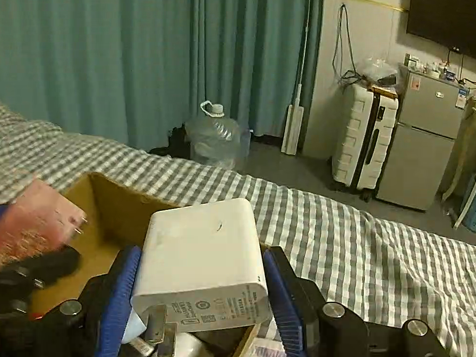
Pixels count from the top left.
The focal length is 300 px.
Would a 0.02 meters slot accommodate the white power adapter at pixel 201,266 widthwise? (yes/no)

no

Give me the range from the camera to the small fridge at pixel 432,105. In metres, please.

1.23 meters

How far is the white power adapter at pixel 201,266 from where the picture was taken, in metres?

0.11 meters

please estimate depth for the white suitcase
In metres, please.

1.41 meters

